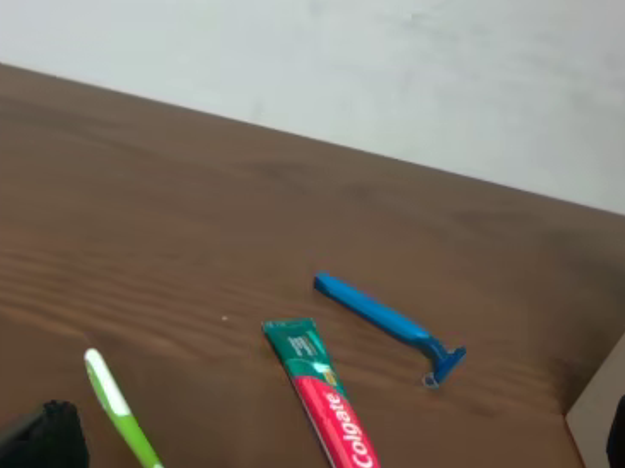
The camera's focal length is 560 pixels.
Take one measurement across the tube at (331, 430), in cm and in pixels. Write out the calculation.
Actual size ≈ 2.2 cm
Opposite edges: (318, 437), (356, 418)
Size in the image = √((356 - 318)² + (437 - 418)²) = 42 px
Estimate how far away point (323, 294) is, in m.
0.393
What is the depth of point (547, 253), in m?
0.528
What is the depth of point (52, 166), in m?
0.444
